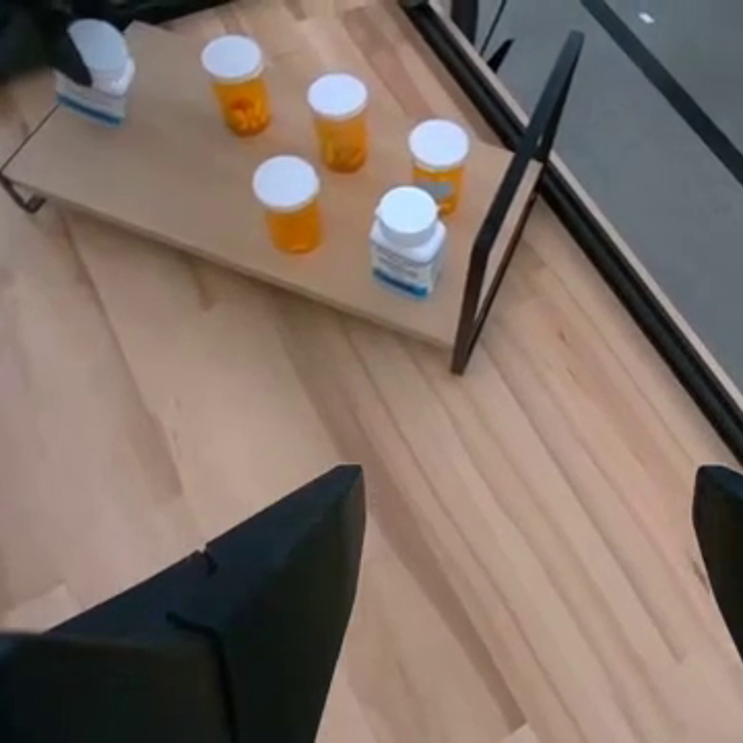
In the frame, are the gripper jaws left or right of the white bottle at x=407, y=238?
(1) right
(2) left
1
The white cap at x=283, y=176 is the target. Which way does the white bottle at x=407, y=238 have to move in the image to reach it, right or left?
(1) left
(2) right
1
